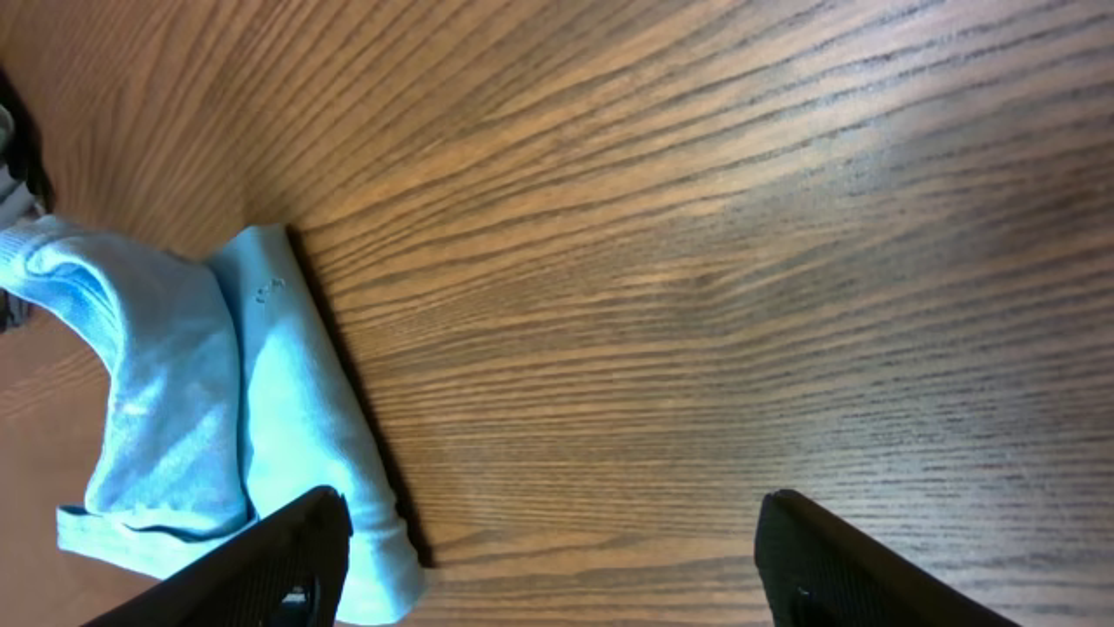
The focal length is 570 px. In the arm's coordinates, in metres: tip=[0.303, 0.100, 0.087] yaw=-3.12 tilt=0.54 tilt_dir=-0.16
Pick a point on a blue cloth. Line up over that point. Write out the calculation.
Blue cloth: pixel (234, 418)
Going straight down, the gripper lands at: (717, 334)
Error right in the picture ~ -0.207 m
Error up in the picture ~ -0.072 m
Picture right, in the arm's axes = (cos(yaw), sin(yaw)) = (cos(-3.12), sin(-3.12)) = (-1.000, -0.022)
Picture up, in the arm's axes = (-sin(yaw), cos(yaw)) = (0.022, -1.000)
Move = error right * picture right + error up * picture up = -0.207 * (-1.000, -0.022) + (-0.072) * (0.022, -1.000) = (0.205, 0.077) m
Target = tip + move = (0.303, 0.100) + (0.205, 0.077) = (0.508, 0.177) m
Distance to move = sqrt(0.205**2 + 0.077**2) = 0.219 m
Already lined up (within 0.02 m)? 0.219 >= 0.02, so no
